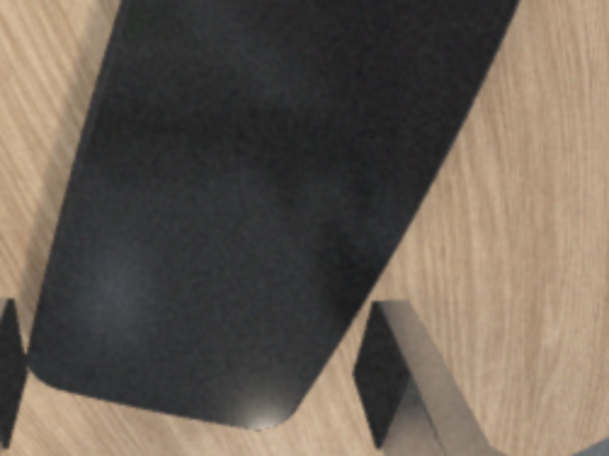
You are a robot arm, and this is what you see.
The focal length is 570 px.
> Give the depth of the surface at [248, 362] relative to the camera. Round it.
14 cm.
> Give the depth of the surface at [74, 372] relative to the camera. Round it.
13 cm.
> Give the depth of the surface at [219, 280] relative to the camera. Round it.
12 cm.
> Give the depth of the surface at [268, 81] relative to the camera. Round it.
10 cm.
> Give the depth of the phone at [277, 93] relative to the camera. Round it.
11 cm.
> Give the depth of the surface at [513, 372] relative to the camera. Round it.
18 cm.
